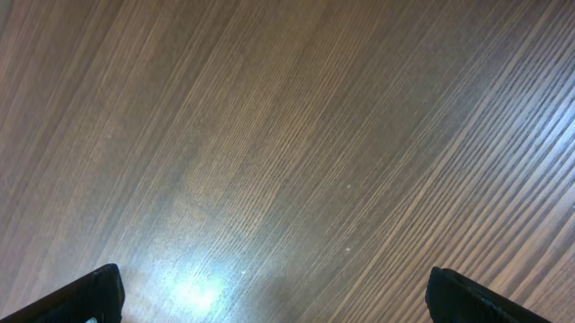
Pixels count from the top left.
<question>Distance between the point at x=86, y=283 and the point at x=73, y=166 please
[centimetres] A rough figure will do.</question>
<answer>distance from the point at x=86, y=283 to the point at x=73, y=166 is roughly 38 centimetres</answer>
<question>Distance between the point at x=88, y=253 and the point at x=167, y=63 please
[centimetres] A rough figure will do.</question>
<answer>distance from the point at x=88, y=253 to the point at x=167, y=63 is roughly 26 centimetres</answer>
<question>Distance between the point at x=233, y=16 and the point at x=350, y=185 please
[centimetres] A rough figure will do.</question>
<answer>distance from the point at x=233, y=16 to the point at x=350, y=185 is roughly 22 centimetres</answer>
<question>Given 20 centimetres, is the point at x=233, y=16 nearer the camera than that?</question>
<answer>no</answer>
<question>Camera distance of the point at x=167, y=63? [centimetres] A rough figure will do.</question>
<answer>The point at x=167, y=63 sits 35 centimetres from the camera.</answer>
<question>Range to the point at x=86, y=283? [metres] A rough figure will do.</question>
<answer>Seen from the camera, the point at x=86, y=283 lies at a depth of 0.08 metres.</answer>
